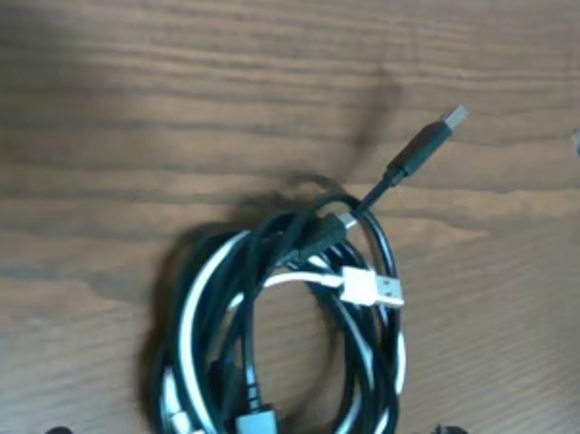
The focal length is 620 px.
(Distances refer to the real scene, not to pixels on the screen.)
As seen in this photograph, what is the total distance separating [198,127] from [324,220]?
0.060 metres

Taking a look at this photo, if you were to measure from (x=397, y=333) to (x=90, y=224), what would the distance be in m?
0.127

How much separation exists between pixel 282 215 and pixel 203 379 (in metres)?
0.068

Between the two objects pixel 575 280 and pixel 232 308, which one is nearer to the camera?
pixel 232 308

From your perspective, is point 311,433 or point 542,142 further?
point 542,142

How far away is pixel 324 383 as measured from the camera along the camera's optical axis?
0.253 m

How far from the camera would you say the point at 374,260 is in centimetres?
27.7

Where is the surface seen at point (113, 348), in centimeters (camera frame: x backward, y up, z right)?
(-20.5, -4.4, -5.9)

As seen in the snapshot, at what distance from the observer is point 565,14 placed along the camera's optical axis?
15.68 inches

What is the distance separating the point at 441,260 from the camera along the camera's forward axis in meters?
0.302

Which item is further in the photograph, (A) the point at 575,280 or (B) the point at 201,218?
(A) the point at 575,280

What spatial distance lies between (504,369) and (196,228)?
18.5cm

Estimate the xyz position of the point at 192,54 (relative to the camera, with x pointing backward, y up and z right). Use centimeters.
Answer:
(-23.8, 6.2, -3.8)

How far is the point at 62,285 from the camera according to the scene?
19.8 cm

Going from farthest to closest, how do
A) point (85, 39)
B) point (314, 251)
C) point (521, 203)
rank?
point (521, 203) → point (314, 251) → point (85, 39)

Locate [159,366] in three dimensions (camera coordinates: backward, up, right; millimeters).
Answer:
(-200, -49, -43)

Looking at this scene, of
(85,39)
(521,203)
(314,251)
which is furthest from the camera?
(521,203)

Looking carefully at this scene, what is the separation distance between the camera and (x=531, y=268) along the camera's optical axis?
34.3 centimetres

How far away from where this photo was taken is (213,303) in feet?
0.696

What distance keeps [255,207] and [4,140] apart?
0.311 feet

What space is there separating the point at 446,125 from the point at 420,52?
0.064m

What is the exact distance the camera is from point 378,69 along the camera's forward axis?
29.5 cm

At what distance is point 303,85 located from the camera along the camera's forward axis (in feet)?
0.880
